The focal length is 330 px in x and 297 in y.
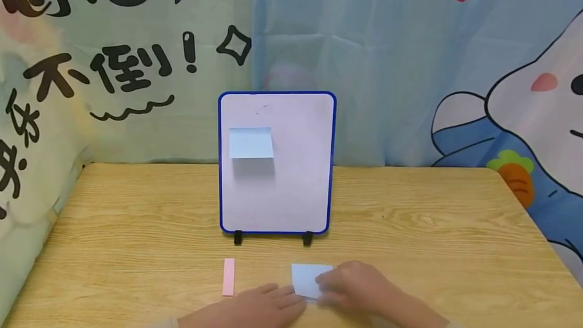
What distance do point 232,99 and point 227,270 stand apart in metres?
0.35

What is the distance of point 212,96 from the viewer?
0.66 m

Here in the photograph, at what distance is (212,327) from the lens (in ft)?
1.43

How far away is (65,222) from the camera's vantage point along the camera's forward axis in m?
0.63

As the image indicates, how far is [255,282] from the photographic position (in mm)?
597

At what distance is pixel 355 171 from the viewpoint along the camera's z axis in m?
0.83

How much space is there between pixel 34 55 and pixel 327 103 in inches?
20.52

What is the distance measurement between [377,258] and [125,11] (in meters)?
0.65

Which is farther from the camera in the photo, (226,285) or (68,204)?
(68,204)

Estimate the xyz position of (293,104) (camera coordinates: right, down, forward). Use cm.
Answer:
(0.2, -11.7, 60.0)

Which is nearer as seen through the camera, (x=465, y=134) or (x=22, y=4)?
(x=22, y=4)

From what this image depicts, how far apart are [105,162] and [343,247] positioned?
1.950ft

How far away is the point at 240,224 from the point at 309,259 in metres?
0.15

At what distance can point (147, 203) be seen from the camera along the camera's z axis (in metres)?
0.69

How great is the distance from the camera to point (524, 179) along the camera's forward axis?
2.724ft

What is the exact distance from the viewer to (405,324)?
46.8cm

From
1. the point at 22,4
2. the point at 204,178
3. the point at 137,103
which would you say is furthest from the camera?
the point at 204,178

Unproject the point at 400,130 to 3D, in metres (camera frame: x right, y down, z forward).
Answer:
(0.234, -0.082, 0.767)

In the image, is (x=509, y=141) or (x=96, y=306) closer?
(x=96, y=306)

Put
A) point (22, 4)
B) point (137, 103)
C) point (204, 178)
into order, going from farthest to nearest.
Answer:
point (204, 178)
point (137, 103)
point (22, 4)

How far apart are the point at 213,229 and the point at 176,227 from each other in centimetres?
7.8

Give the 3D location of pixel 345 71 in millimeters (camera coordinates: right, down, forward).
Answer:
(97, -191, 636)

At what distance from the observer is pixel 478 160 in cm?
86.6
